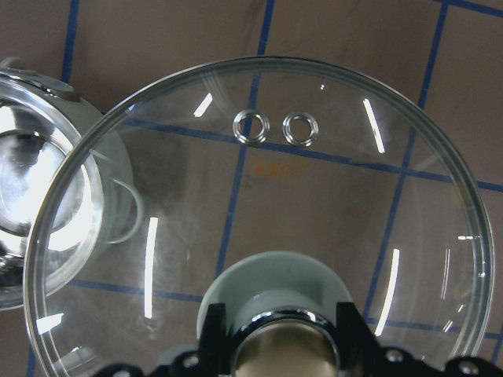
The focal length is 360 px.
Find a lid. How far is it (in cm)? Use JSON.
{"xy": [269, 122], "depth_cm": 23.3}
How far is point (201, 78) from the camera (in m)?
0.20
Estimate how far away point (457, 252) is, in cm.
22.2
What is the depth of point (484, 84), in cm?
50.0
